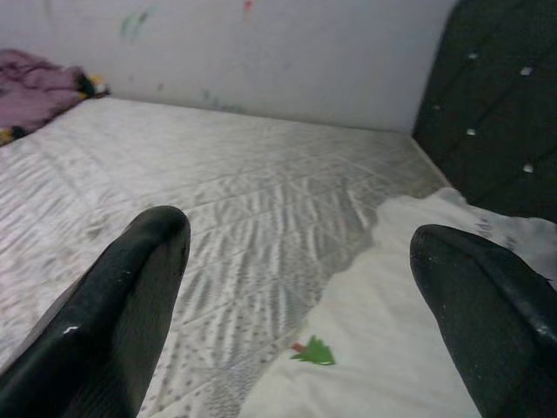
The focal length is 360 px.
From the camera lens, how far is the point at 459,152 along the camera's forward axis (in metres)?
1.039

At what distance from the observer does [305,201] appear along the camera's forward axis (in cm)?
89.9

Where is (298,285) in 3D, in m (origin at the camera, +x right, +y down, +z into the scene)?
(0.036, 0.140, 0.642)

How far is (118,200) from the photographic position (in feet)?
2.645

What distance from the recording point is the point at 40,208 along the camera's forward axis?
753mm

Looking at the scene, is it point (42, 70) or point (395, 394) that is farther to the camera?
point (42, 70)

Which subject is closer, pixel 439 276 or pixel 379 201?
pixel 439 276

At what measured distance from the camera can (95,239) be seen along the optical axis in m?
0.685

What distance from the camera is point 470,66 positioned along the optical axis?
1.033m

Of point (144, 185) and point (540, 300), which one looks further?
point (144, 185)

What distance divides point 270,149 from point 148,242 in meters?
1.099

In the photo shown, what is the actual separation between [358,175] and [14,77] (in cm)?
130.7

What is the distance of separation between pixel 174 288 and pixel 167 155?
999mm

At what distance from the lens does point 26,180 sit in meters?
0.839

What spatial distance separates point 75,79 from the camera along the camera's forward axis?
4.338 ft

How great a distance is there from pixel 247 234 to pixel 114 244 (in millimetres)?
678

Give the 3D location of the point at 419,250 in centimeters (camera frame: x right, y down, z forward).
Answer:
(4.0, 1.2, 10.0)
